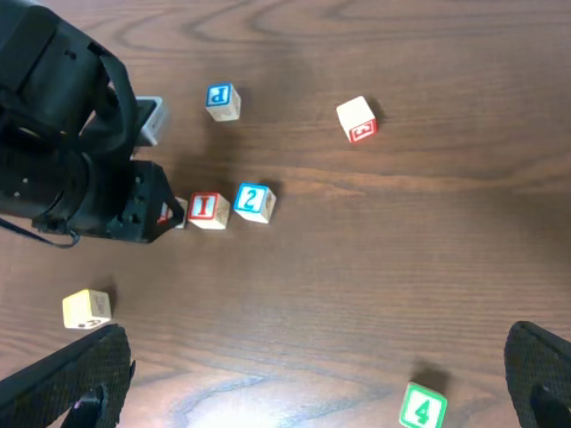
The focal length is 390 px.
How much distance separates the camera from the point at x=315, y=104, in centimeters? Roughly 43.8 cm
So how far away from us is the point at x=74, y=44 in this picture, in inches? Roughly 9.2 in
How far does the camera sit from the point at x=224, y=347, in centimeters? Roughly 37.6 cm
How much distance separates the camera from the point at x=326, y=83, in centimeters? Roughly 44.4 cm
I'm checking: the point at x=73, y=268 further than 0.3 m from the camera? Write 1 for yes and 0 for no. 1
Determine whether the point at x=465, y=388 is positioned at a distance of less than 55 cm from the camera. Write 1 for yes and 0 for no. 1
